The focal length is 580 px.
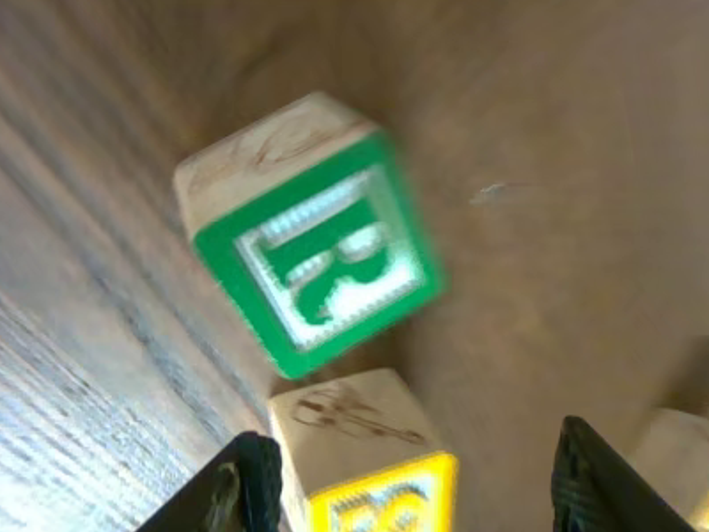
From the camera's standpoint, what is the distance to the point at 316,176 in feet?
0.262

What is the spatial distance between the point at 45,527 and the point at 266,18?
113 millimetres

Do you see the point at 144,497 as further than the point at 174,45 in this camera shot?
Yes

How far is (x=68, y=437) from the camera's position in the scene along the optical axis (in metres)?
0.119

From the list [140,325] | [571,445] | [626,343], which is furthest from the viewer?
[626,343]

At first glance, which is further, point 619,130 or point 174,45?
point 619,130

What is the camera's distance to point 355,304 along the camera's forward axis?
90mm

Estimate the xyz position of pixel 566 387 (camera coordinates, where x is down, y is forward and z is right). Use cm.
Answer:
(3.7, 17.0, 6.4)

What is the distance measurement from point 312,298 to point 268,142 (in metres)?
0.027

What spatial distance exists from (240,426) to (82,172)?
6.5 cm

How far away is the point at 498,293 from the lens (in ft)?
0.476

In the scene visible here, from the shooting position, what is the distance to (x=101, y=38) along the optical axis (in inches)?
3.65

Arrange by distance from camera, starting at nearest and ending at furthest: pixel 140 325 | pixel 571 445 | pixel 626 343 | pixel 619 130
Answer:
pixel 571 445 → pixel 140 325 → pixel 619 130 → pixel 626 343

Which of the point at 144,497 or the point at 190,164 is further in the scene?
the point at 144,497

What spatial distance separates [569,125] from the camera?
0.132m

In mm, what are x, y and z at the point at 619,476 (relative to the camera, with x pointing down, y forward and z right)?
(28, 74, 35)

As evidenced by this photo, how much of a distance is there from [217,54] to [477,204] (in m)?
0.065

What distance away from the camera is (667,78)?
0.136 meters

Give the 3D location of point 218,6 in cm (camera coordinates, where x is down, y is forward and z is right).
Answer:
(-4.3, 9.6, -2.2)

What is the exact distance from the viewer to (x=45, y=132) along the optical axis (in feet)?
0.313

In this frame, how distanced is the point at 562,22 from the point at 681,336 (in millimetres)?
117

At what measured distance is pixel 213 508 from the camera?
0.251 ft

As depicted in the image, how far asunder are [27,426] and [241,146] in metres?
0.069
